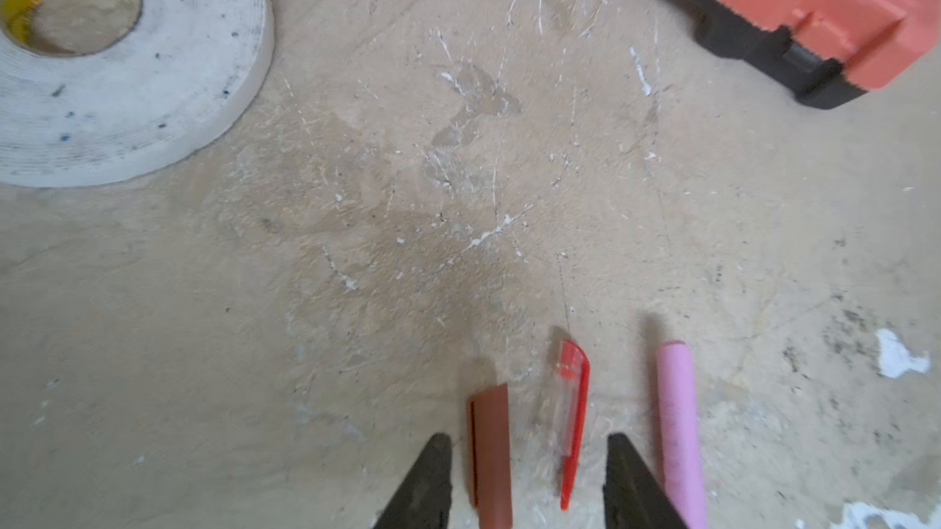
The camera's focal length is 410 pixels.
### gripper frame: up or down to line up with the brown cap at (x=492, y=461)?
down

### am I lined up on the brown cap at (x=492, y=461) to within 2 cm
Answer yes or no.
No

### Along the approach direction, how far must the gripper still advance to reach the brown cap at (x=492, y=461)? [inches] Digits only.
1.0

